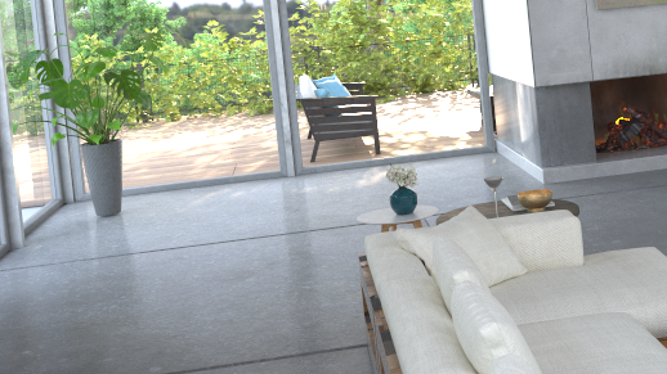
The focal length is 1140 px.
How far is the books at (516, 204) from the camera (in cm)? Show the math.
Opposite edges: (502, 198), (553, 203)
Physical size ≈ 26.7 cm
Size in pixels = √((553 − 502)² + (203 − 198)²) = 51 px
Distance = focal length × physical size / size in pixels = 1140 × 26.7 / 51 = 596.8 cm
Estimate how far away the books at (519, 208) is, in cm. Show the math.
Opposite edges: (500, 200), (554, 206)
Physical size ≈ 28.1 cm
Size in pixels = √((554 − 500)² + (206 − 200)²) = 54 px
Distance = focal length × physical size / size in pixels = 1140 × 28.1 / 54 = 593.2 cm
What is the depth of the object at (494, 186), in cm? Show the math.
Opposite edges: (498, 176), (495, 216)
Physical size ≈ 19.7 cm
Size in pixels = √((498 − 495)² + (216 − 176)²) = 40 px
Distance = focal length × physical size / size in pixels = 1140 × 19.7 / 40 = 561.5 cm
